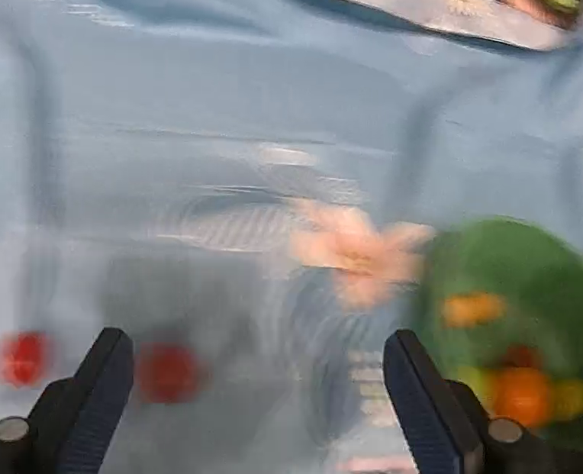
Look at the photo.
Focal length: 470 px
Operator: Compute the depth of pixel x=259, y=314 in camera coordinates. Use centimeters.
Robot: About 27.4 cm.
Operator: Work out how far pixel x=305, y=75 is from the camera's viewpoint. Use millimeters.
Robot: About 467 mm.
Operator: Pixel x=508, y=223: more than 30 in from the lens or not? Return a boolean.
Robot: False
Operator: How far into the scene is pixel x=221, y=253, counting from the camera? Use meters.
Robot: Its depth is about 0.275 m.
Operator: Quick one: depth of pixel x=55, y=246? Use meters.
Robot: The camera is 0.233 m from pixel x=55, y=246.
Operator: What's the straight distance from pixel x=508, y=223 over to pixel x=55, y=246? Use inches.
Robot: It comes to 11.5 in.
